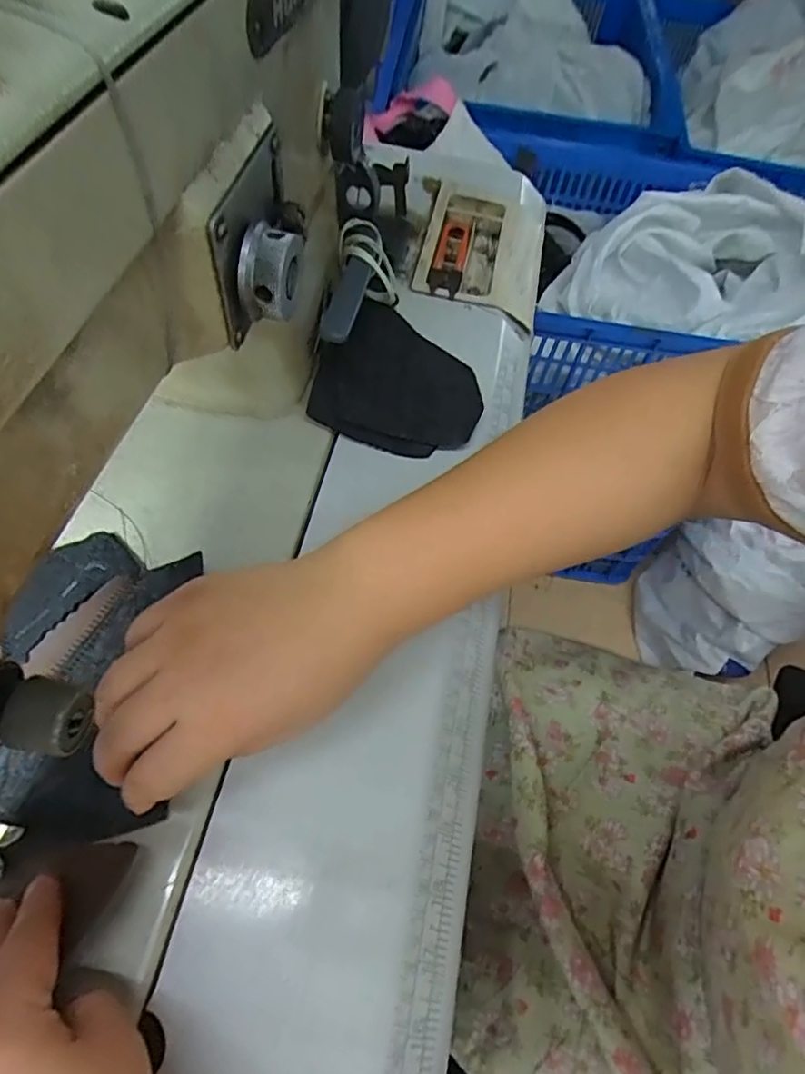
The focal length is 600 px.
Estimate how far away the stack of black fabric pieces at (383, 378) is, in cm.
41.4
